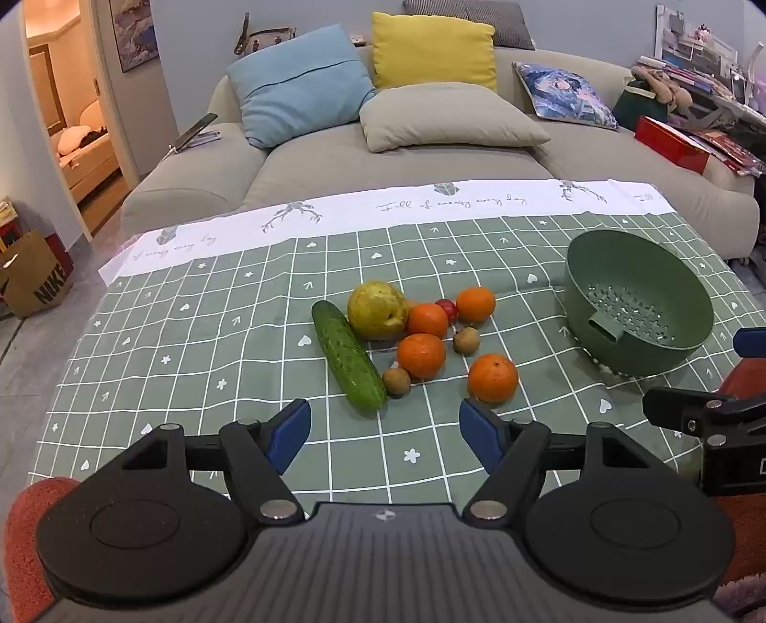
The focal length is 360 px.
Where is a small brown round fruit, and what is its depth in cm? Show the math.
Location: (397, 381)
Edges: (392, 368), (402, 396)
Span in pixels = √((402 − 392)² + (396 − 368)²) = 30 px
True span ≈ 2.8 cm
Distance from the camera = focal length × true span / span in pixels = 360 × 2.8 / 30 = 33.6 cm
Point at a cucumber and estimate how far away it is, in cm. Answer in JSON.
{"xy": [354, 373], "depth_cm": 31.4}
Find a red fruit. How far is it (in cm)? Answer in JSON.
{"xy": [445, 304], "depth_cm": 38.6}
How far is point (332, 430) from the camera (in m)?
0.31
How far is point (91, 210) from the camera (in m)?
2.17
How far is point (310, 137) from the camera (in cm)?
93.2
